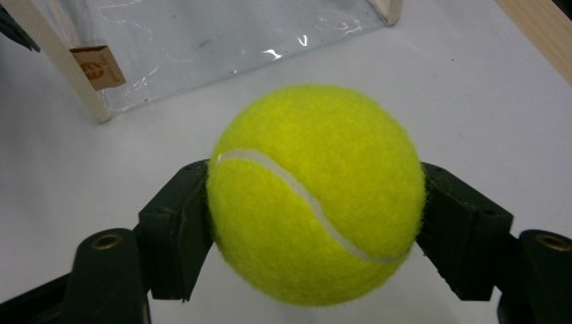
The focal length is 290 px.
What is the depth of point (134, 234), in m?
0.07
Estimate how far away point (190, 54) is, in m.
0.22
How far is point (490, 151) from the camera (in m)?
0.22
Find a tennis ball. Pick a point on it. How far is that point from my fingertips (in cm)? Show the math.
Where the fingertips would meet: pixel (308, 178), depth ≈ 11.2 cm
Tennis ball: pixel (316, 192), depth ≈ 6.4 cm
Forward = object depth - fingertip depth = 6.4 - 11.2 = -4.8 cm
Right of the fingertips ≈ -0.2 cm
Down from the fingertips ≈ 0.0 cm
Distance = √(forward² + right² + down²) = √((-4.8)² + (-0.2)² + 0.0²) = 4.8 cm
